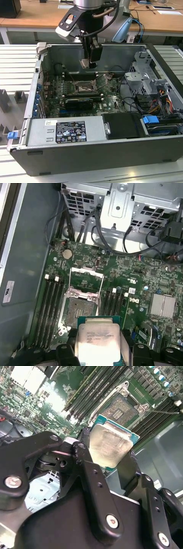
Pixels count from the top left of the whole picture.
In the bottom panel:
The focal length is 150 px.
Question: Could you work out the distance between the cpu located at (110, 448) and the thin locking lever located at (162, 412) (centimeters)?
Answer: 18.9

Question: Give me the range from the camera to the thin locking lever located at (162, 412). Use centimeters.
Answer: 27.7

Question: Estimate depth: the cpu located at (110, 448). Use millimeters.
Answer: 147

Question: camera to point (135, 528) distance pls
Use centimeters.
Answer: 7.3

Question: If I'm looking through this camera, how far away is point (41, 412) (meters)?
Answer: 0.289

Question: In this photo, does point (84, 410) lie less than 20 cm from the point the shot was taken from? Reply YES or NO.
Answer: NO

